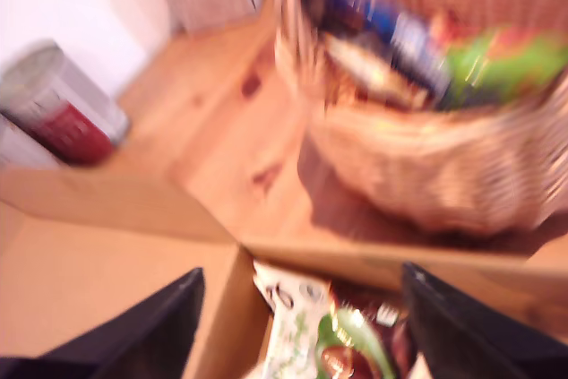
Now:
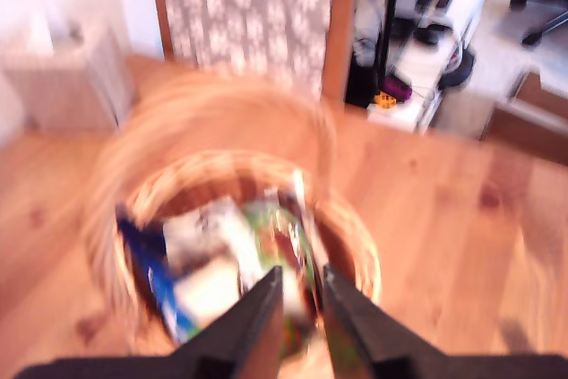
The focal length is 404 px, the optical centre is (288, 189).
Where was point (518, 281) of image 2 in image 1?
out of view
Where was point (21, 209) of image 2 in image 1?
[183, 96]
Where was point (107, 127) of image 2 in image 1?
[246, 13]
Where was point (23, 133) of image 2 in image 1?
[172, 39]
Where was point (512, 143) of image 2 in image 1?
out of view
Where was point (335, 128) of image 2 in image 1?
out of view
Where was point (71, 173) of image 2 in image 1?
[220, 59]
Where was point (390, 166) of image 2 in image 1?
out of view
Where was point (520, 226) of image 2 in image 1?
out of view
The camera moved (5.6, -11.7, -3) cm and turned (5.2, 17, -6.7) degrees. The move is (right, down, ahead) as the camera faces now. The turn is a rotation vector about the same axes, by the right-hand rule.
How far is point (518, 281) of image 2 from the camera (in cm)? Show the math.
In image 1: out of view, so can't triangulate
Estimated depth ≈ 39.5 cm
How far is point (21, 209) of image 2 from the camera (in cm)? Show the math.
In image 1: (183, 96)
Lens distortion: small
Without the rotation = (183, 96) rotated by (-5.2, -17, 6.7) degrees = (55, 104)
Shift in y = 104 - 209 = -105 px
Pixels from centre = 104 - 189 = -85 px
Depth = (focal length · move down - pixels from centre · move ahead) / shift = (404 · (-11.7) - (-85) · (-3)) / (-105) = (-4726.8 - 255) / (-105) = -4981.8 / (-105) = 47.4 cm
